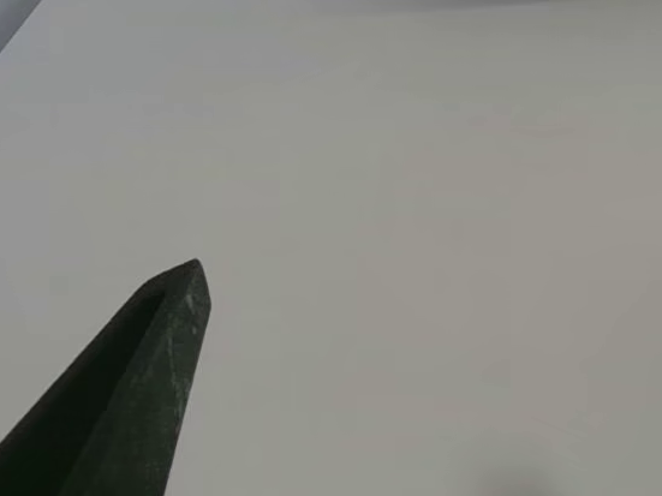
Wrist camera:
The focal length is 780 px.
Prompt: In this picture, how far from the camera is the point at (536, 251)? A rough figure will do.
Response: About 26 cm.

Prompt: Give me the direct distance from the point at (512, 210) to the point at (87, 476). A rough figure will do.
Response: About 22 cm.

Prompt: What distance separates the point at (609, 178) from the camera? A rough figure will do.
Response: About 28 cm.

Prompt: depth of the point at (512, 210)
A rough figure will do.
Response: About 27 cm.

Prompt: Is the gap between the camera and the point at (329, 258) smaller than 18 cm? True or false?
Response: False.

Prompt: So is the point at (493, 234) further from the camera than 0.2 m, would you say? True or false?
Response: True.

